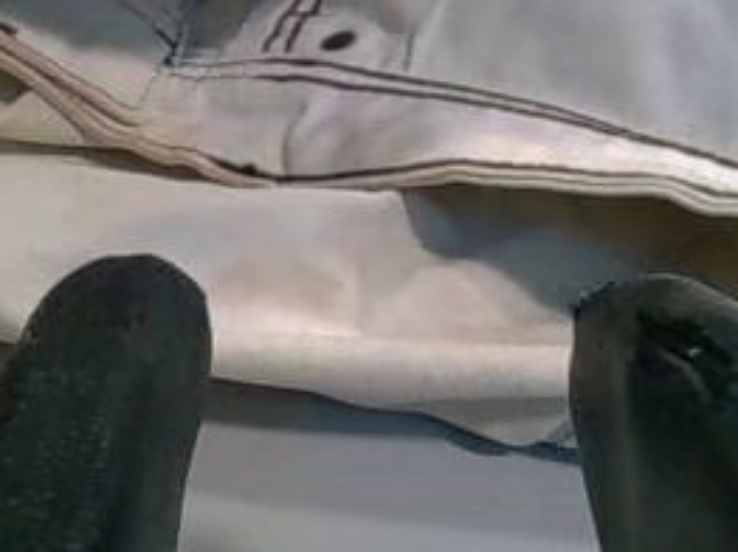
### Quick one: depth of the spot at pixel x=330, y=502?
About 19.3 cm.

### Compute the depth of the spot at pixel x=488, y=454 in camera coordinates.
It's 20.3 cm away.

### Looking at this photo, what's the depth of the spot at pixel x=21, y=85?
23.5 cm.

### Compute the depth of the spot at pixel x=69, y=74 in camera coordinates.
It's about 22.8 cm away.

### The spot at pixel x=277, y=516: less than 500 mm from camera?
Yes.

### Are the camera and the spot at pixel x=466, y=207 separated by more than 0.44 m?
No.

